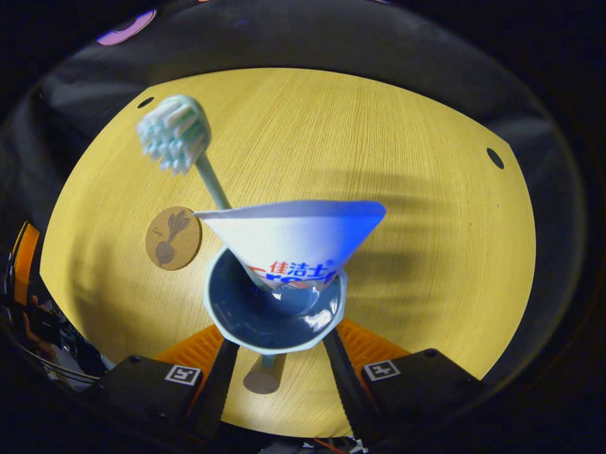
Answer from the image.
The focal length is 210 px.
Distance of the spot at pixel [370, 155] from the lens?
0.234 meters from the camera.
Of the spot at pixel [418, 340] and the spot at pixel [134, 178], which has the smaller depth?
The spot at pixel [418, 340] is the nearer one.
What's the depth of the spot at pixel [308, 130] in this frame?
0.247 meters or so.
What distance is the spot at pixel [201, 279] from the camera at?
Around 0.189 meters.
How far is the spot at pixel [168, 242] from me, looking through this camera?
Looks like 0.199 meters.
